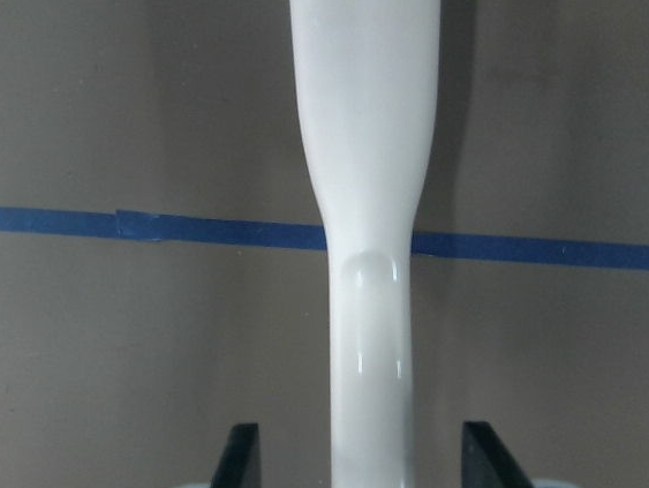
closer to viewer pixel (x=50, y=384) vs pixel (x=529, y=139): pixel (x=529, y=139)
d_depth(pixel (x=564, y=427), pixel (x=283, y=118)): 3.0 centimeters
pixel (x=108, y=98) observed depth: 19.3 centimeters
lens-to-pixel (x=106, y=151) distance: 19.9 centimeters
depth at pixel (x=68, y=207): 20.5 centimeters
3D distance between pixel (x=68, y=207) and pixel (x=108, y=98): 4.5 centimeters
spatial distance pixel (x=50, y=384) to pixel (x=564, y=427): 21.8 centimeters
